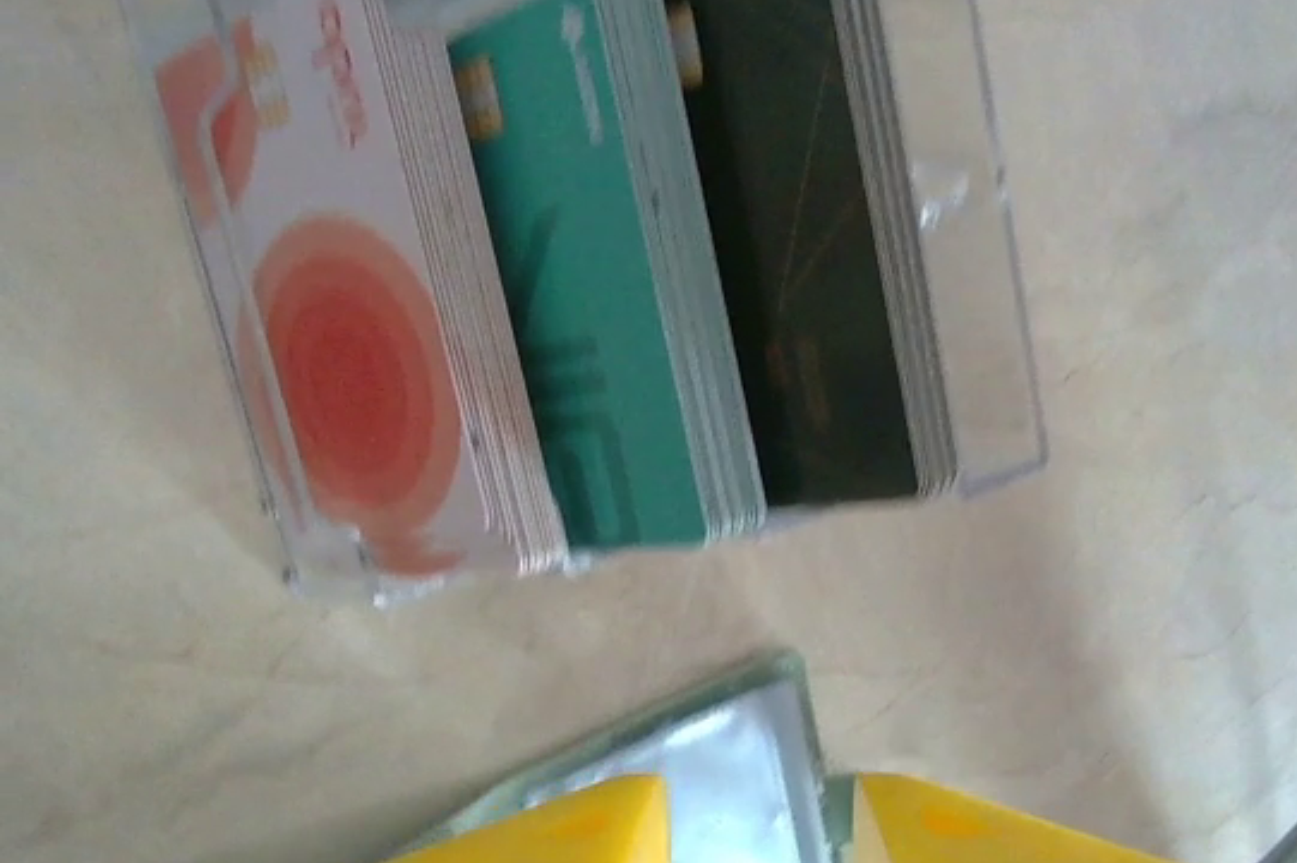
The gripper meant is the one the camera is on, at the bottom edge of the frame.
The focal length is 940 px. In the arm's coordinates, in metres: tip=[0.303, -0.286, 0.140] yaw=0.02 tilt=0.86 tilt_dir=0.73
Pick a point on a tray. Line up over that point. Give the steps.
Tray: pixel (988, 250)
Where the gripper would land: (350, 678)
Offset right in the picture ≈ 0.202 m
Offset up in the picture ≈ 0.121 m
Picture right, in the arm's axes = (cos(yaw), sin(yaw)) = (cos(0.02), sin(0.02)) = (1.000, 0.020)
Picture up, in the arm's axes = (-sin(yaw), cos(yaw)) = (-0.020, 1.000)
Move = offset right × picture right + offset up × picture up = 0.202 × (1.000, 0.020) + 0.121 × (-0.020, 1.000) = (0.200, 0.125) m
New position = tip + move = (0.303, -0.286) + (0.200, 0.125) = (0.503, -0.161) m
Length of the move = √(0.200² + 0.125²) = 0.236 m
Lined up to begin with (within 0.02 m)? 0.236 ≥ 0.02, so no
